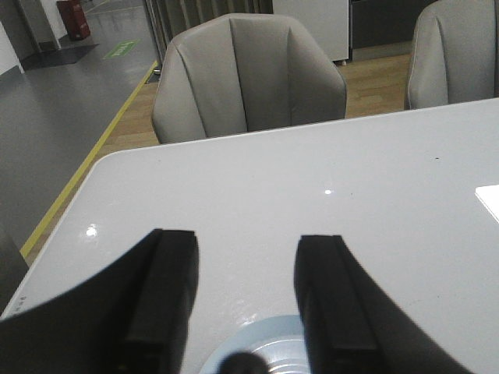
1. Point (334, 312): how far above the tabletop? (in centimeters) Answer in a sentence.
Its height is 29.3cm.
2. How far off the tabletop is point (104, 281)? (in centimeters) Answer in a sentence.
It's 30.2cm up.
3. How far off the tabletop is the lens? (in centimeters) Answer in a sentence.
The camera is at 36.5cm.
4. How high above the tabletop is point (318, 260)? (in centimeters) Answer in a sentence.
It's 28.8cm up.
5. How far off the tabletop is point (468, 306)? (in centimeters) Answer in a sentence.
Its height is 0.0cm.
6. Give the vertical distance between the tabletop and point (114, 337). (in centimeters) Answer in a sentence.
It's 30.2cm up.
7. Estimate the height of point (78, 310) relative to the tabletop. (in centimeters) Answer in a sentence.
It's 30.6cm up.
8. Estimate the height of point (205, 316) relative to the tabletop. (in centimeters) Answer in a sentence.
It's 0.0cm up.
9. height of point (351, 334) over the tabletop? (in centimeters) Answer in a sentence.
Its height is 29.4cm.
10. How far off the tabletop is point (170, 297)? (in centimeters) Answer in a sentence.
It's 29.7cm up.
